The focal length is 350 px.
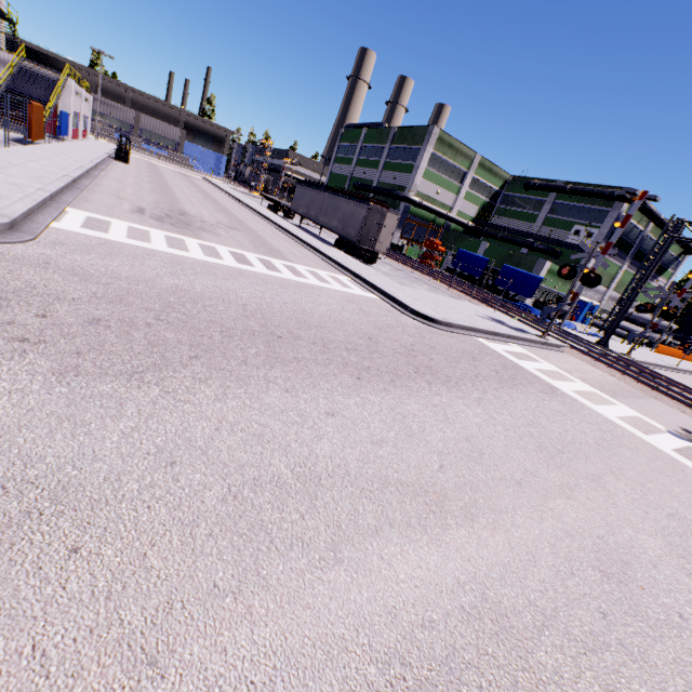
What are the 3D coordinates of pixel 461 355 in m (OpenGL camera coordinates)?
(3.51, -0.28, -10.55)

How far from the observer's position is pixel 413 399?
21.3 feet

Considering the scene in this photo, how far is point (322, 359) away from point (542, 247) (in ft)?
149

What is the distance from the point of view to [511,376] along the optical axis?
10.3 metres

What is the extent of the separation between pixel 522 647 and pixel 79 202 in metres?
15.6

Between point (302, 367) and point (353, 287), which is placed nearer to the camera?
point (302, 367)

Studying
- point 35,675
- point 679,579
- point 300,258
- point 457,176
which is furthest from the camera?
point 457,176

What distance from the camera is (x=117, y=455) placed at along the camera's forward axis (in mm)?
3195

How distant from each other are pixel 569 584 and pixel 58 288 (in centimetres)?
820

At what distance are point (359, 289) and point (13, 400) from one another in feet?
40.4

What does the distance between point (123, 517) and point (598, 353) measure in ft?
75.9

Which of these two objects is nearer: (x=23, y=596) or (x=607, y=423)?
(x=23, y=596)

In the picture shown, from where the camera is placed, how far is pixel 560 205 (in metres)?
43.8

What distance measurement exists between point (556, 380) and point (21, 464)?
1330 centimetres

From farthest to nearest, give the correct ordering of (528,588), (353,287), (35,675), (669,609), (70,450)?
(353,287) > (669,609) > (528,588) > (70,450) > (35,675)

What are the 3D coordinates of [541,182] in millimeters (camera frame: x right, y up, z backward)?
(25189, 21142, -44656)

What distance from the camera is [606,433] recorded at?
850cm

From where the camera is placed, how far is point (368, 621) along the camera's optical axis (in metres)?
2.62

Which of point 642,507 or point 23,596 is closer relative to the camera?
point 23,596

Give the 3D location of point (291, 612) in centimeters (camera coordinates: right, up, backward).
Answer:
(-39, -192, -250)

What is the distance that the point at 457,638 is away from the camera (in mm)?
2730

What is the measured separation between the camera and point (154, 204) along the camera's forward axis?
16.5 metres

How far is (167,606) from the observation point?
7.48 feet
